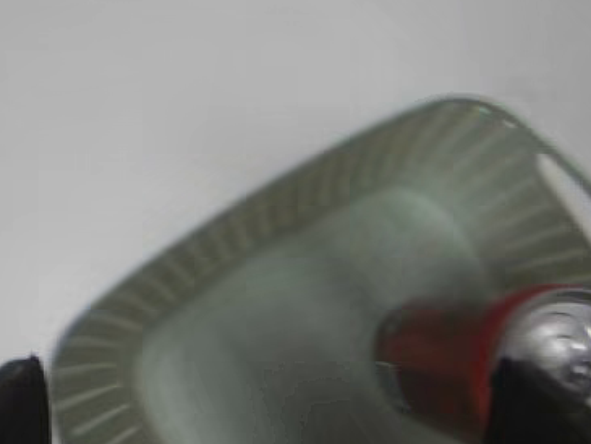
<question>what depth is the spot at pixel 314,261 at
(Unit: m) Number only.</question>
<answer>0.371</answer>
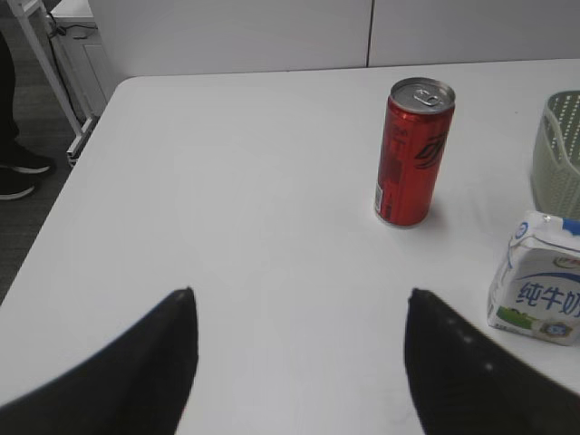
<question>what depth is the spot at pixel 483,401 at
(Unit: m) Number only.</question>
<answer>0.075</answer>
